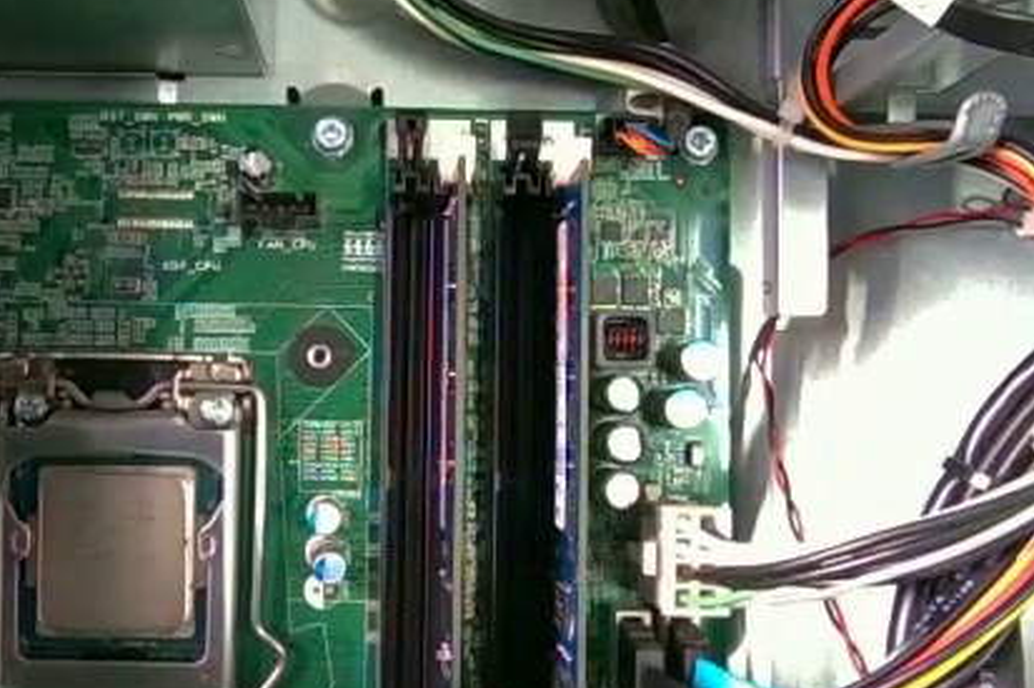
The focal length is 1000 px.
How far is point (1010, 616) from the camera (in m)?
0.139
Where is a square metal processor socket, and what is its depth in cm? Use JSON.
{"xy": [113, 529], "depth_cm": 18.7}
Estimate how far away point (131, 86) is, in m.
0.203
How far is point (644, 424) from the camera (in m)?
0.191
